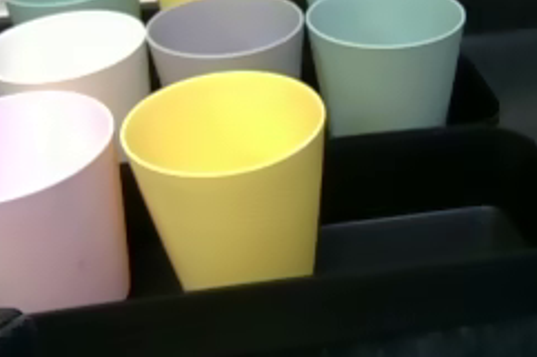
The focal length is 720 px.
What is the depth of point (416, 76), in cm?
32.3
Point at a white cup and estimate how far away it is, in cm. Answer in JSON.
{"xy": [74, 52], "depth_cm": 35.0}
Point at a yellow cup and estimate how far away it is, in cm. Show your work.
Pixel: (220, 134)
Opposite edges: (216, 75), (244, 281)
Apparent size = sqrt((244 - 216)**2 + (281 - 75)**2) = 208 px
Real size ~ 8.4 cm
Depth = focal length * real size / apparent size = 720 * 8.4 / 208 = 29.1 cm
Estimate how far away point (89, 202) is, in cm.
25.3
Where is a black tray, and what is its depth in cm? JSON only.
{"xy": [453, 220], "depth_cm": 33.8}
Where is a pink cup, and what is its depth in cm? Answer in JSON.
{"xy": [5, 174], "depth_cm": 27.9}
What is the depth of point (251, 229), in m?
0.253
